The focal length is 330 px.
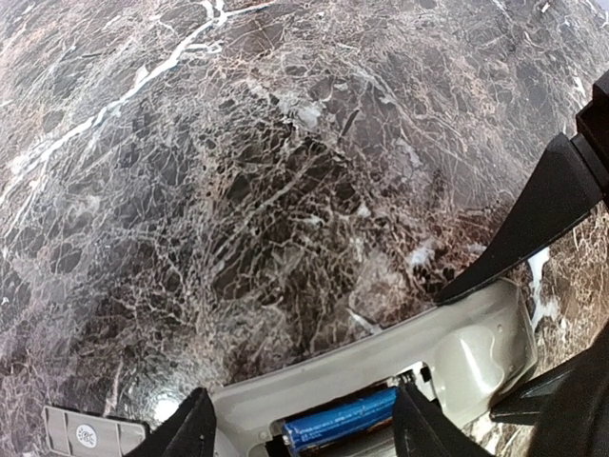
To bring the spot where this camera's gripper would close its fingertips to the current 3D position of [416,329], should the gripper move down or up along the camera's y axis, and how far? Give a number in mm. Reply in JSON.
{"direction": "up", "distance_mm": 19}

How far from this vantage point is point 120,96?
0.483 ft

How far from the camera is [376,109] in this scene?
0.148m

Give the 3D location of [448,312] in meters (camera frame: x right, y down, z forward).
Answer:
(0.055, 0.030, 0.107)

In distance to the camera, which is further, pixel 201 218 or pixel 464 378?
pixel 201 218

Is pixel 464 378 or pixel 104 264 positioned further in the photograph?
pixel 104 264

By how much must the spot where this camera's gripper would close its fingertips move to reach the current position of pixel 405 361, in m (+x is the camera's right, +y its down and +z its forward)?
(0.034, -0.010, 0.007)

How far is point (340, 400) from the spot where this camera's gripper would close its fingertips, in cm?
1.2

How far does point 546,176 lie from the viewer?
0.065m

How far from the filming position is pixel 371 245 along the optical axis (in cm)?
13.1

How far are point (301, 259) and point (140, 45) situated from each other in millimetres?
156

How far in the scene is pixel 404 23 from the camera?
167 mm

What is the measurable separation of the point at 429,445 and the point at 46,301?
16.0 centimetres

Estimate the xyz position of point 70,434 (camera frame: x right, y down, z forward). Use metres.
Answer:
(-0.101, 0.092, 0.102)

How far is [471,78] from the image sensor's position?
0.516 feet

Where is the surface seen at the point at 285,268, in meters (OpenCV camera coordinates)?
(-0.004, 0.015, 0.127)

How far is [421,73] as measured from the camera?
0.156 meters

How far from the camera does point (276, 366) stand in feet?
0.386

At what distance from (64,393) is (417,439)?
0.472 ft

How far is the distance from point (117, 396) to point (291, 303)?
0.280 feet

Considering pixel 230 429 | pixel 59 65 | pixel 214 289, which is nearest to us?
pixel 230 429

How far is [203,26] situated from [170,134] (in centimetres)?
7.8

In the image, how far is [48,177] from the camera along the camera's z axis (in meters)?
0.135

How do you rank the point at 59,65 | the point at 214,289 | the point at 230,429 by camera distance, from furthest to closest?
the point at 59,65 → the point at 214,289 → the point at 230,429

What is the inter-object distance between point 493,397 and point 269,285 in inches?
3.90

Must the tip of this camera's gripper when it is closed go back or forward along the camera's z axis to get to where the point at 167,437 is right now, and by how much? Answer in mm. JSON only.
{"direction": "back", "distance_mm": 31}
